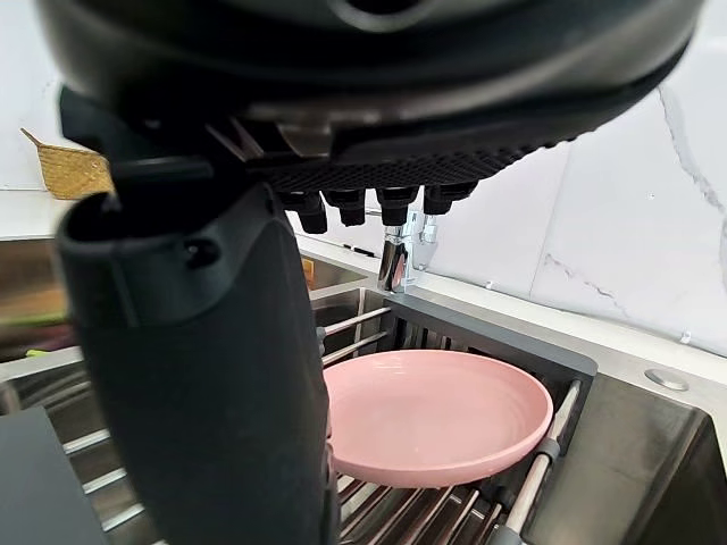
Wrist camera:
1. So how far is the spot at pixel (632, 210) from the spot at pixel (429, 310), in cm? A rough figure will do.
24 centimeters
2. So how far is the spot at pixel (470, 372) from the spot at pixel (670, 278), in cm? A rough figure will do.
24 centimeters
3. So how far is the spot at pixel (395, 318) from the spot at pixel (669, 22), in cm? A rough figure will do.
35 centimeters
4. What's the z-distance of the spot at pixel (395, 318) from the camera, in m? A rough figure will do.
0.38 meters
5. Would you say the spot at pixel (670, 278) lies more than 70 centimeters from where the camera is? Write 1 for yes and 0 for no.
0
